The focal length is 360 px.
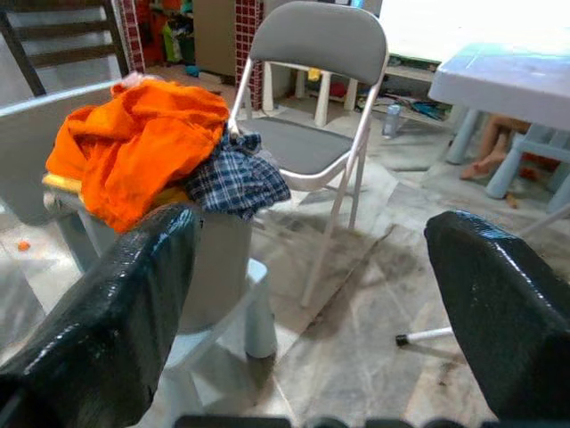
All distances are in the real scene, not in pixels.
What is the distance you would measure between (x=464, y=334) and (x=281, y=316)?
3.370 ft

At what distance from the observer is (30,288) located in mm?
1111

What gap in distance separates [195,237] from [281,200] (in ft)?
1.36

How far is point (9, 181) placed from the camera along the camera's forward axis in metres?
0.57

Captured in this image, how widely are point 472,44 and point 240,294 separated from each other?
629 millimetres

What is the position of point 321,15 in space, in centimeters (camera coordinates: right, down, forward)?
(10.9, -58.1, 106.8)

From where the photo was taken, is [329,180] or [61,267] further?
[61,267]

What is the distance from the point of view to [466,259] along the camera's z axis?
81mm

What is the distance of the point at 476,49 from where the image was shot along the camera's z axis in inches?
24.19

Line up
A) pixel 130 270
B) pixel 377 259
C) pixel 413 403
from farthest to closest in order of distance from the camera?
pixel 377 259, pixel 413 403, pixel 130 270

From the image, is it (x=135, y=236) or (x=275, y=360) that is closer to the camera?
(x=135, y=236)

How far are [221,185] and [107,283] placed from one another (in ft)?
1.31

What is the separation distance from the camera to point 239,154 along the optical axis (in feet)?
1.64

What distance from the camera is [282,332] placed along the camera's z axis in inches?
40.32

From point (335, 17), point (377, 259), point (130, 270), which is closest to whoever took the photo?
point (130, 270)

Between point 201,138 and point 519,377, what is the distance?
43.3 centimetres

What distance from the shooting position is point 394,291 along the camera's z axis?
3.828 ft

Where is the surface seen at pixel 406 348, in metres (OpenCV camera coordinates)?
(0.339, 0.383, 0.998)

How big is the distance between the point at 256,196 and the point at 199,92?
171mm

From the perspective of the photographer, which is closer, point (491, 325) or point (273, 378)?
point (491, 325)

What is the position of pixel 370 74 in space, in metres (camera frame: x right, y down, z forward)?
(0.240, -0.382, 1.009)

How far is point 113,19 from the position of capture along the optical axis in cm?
131.5

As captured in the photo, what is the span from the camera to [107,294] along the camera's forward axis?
0.06m
